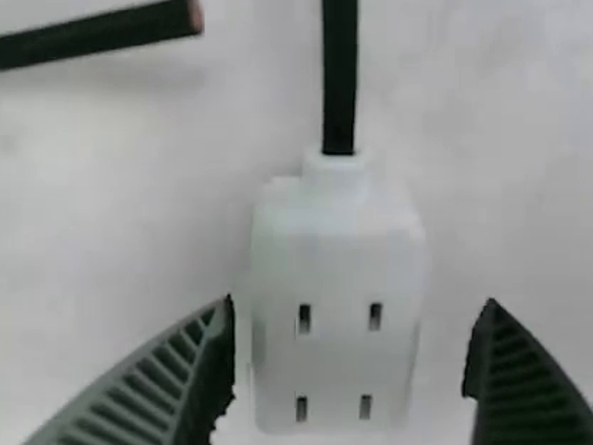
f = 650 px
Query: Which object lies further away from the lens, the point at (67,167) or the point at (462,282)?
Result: The point at (462,282)
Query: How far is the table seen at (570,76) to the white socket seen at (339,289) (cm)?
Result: ~5.1cm
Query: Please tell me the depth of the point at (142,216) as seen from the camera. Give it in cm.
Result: ~11.5cm
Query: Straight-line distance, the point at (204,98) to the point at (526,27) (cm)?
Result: ~5.2cm
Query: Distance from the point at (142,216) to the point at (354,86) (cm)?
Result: ~4.4cm
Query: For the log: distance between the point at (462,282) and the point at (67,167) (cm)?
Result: ~7.9cm
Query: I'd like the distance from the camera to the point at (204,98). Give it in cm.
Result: ~10.3cm
